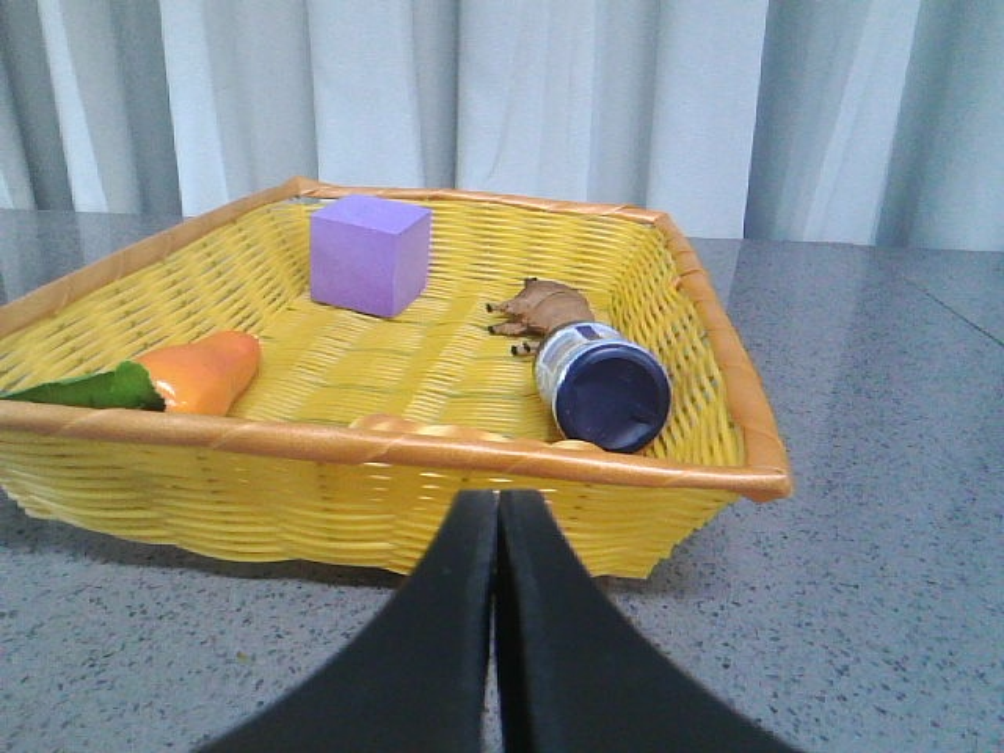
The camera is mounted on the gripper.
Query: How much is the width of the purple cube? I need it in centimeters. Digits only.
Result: 7.9
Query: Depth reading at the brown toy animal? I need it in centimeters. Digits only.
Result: 46.4
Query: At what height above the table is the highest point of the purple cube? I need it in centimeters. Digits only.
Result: 7.1
